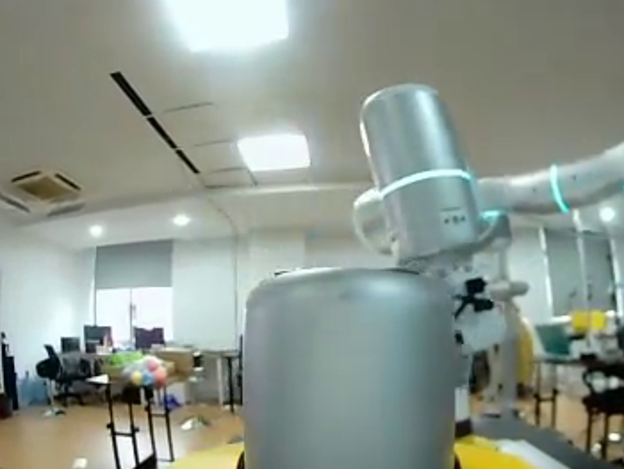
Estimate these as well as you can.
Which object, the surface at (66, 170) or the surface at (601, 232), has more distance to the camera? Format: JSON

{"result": "surface at (601, 232)"}

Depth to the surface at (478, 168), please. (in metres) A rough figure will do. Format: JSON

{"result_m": 3.8}

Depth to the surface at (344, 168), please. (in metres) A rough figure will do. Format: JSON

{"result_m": 3.9}

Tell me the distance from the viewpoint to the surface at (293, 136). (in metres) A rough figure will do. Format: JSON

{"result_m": 3.2}

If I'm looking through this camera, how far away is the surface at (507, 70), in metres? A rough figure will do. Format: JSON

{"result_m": 2.2}

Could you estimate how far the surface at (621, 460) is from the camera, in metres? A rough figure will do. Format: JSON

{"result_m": 1.4}

